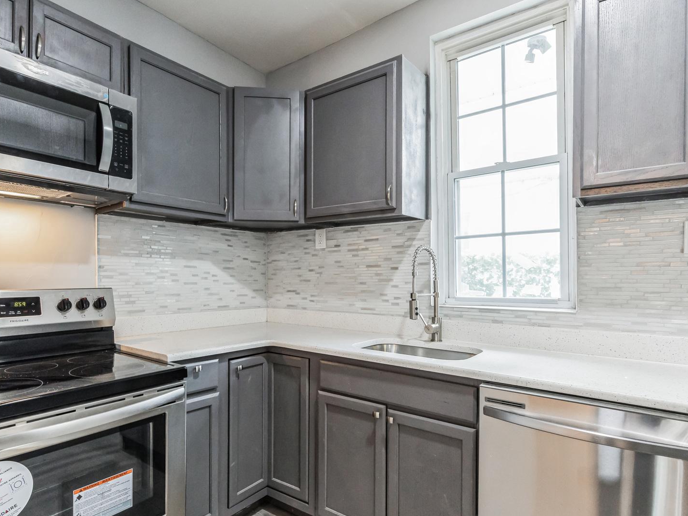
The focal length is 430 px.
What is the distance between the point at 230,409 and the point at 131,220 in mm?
1127

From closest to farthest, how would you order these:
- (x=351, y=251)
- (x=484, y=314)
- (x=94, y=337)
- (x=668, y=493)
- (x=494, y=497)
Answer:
1. (x=668, y=493)
2. (x=494, y=497)
3. (x=94, y=337)
4. (x=484, y=314)
5. (x=351, y=251)

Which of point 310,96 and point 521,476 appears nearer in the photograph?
point 521,476

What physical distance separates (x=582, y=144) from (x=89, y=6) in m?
2.33

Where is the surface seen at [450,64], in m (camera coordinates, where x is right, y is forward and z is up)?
(0.57, 2.50, 1.07)

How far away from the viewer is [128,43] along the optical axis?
6.28 ft

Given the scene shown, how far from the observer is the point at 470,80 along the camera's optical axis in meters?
2.44

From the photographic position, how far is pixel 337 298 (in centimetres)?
273

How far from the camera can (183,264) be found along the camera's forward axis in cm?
250

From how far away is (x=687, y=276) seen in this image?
180cm

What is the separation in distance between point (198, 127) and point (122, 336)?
116 cm

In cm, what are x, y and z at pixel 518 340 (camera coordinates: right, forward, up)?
(80, 210, -39)

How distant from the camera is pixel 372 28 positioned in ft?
8.74

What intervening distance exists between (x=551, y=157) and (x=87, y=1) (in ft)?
7.82

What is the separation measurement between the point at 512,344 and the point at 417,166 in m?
1.00

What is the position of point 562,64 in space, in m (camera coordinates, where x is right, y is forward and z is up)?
(1.00, 2.16, 0.90)

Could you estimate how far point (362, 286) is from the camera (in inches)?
103

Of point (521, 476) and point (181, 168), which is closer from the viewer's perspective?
point (521, 476)

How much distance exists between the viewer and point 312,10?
2478 mm

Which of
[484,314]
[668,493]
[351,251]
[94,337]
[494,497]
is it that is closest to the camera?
[668,493]

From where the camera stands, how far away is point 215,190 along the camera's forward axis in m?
2.31

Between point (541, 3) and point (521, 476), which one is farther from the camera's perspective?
point (541, 3)

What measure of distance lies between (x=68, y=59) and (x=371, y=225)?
1694 millimetres
